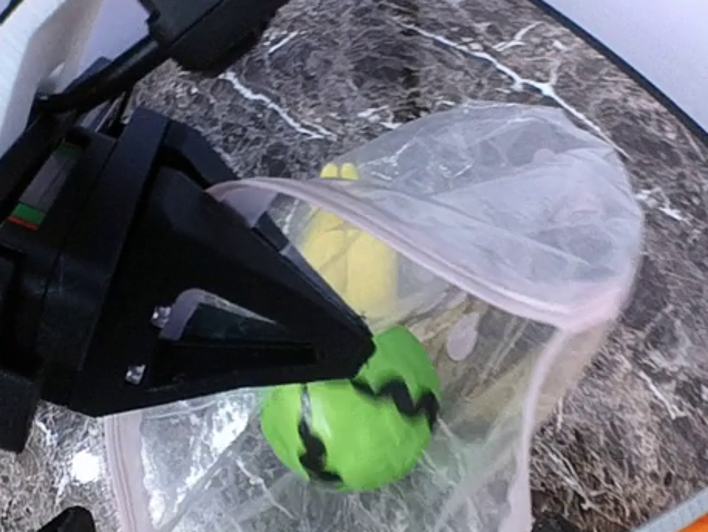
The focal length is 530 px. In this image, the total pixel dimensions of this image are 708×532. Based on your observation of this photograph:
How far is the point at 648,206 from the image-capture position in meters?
0.386

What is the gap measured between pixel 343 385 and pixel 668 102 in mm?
453

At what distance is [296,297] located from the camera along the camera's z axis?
0.396 feet

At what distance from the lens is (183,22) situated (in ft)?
0.241

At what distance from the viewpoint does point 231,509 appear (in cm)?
33.0

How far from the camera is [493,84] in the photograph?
463mm

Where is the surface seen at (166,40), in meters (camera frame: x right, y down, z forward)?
(-0.029, -0.036, 0.076)

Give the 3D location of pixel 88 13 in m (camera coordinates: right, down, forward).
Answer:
(-0.047, -0.046, 0.080)

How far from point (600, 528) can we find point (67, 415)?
16.06 inches

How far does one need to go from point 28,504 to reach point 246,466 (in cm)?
19.9

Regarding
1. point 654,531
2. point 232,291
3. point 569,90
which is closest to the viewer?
point 232,291

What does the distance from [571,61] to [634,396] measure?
1.049ft

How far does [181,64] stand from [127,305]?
50 millimetres

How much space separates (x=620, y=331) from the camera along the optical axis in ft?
1.140

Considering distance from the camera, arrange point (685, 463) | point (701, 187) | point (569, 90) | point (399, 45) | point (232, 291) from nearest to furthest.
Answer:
point (232, 291) → point (685, 463) → point (701, 187) → point (569, 90) → point (399, 45)

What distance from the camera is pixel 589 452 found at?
316mm

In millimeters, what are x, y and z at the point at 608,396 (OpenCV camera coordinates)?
(176, 88, 330)

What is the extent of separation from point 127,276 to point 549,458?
30.9 centimetres

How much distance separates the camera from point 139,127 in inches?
4.33

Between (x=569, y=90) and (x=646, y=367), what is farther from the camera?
(x=569, y=90)

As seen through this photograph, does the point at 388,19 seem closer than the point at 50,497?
No

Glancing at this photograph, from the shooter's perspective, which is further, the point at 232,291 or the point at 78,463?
the point at 78,463

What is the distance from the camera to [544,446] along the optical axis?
32.3 cm
